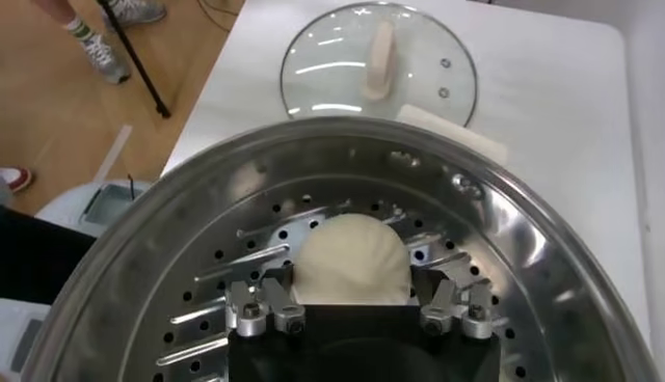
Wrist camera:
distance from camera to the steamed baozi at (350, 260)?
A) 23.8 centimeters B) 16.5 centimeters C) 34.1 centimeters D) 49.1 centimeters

A)

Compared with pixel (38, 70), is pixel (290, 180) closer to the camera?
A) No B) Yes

B)

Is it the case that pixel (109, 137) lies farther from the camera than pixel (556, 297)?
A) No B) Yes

B)

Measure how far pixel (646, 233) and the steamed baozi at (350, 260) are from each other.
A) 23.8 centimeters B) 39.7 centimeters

B)

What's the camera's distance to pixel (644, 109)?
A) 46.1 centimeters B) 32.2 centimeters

A)

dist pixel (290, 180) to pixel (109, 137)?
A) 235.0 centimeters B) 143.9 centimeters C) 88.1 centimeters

B)

